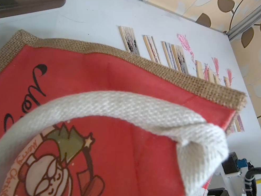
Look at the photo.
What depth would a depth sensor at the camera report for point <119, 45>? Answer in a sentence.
Point <119, 45> sits about 48.3 centimetres away.
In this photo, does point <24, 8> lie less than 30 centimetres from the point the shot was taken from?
Yes
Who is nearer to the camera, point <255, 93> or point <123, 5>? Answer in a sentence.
Point <123, 5> is nearer the lens.
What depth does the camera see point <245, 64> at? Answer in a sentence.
The depth is 79.8 centimetres.
